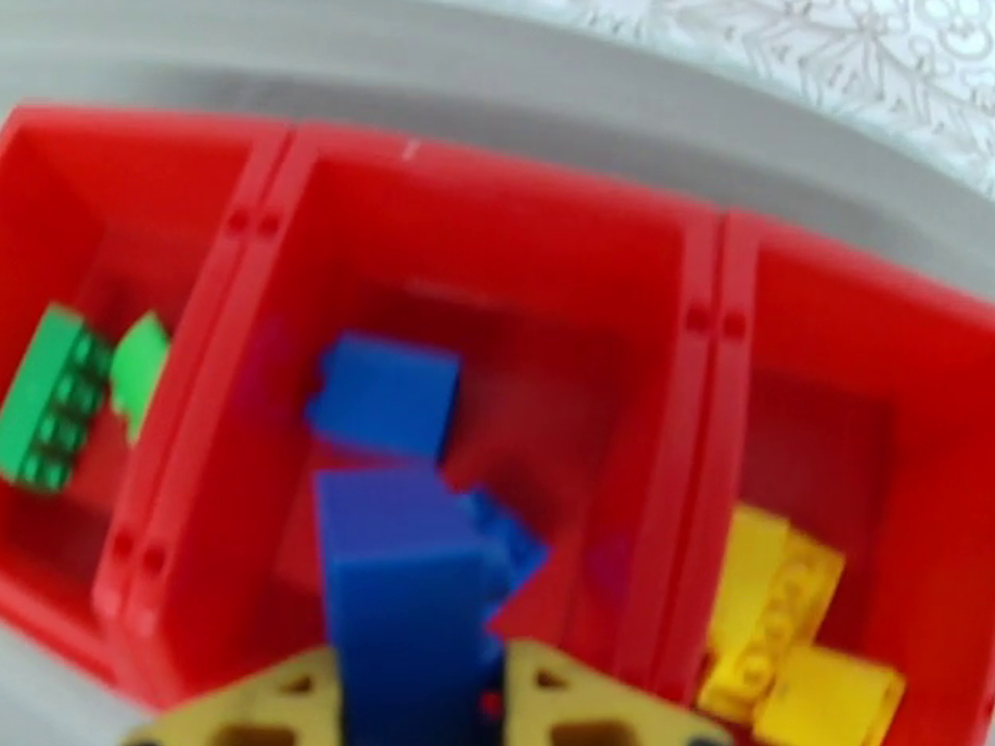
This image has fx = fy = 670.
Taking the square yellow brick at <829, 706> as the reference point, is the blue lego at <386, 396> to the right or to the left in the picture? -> Left
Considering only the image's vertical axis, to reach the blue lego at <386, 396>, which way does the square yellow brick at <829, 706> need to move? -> Up
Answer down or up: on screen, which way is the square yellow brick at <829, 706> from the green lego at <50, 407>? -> Down
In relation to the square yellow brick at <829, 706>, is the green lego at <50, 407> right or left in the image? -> Left
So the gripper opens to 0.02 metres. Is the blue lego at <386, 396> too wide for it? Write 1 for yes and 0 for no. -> 1
